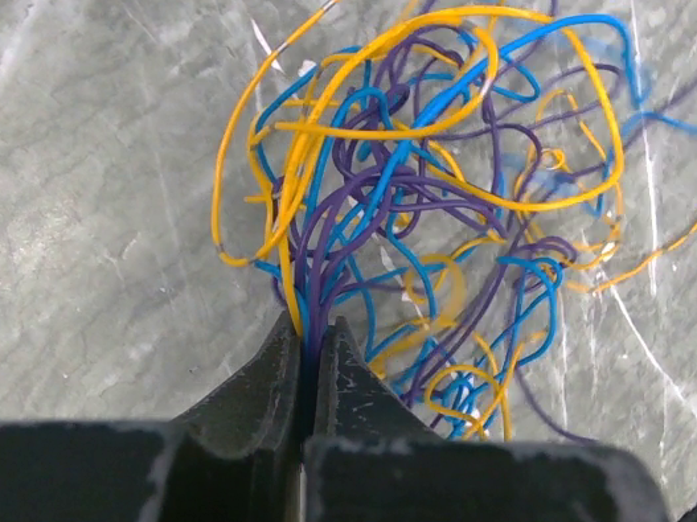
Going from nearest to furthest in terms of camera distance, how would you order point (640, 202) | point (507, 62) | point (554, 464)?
point (554, 464)
point (507, 62)
point (640, 202)

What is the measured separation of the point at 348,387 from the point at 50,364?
0.12 meters

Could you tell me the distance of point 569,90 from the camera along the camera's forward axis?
0.22 meters

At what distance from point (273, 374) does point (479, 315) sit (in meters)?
0.13

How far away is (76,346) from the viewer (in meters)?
0.17

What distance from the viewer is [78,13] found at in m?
0.16

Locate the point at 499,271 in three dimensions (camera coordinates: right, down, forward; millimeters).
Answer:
(58, 4, 219)

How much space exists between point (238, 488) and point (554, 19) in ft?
0.73

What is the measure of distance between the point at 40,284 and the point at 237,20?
0.10 meters

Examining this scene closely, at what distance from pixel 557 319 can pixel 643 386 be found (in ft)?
0.19

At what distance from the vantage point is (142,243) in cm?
17.5

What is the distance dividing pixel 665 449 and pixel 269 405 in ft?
0.79

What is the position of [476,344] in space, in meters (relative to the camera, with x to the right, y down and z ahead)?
(0.049, 0.032, 0.219)

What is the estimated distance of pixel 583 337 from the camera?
9.29 inches

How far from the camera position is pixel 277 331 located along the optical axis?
0.13 meters

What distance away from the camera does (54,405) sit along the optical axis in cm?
17.1

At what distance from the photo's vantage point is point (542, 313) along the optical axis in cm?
22.8

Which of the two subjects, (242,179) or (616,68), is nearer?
(242,179)

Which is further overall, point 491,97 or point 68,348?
point 491,97

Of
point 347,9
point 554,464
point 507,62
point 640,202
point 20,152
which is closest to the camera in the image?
point 554,464

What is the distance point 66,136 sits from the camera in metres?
0.17

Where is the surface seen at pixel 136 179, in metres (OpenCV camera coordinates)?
(-0.064, -0.025, 0.173)

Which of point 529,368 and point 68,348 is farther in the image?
point 529,368
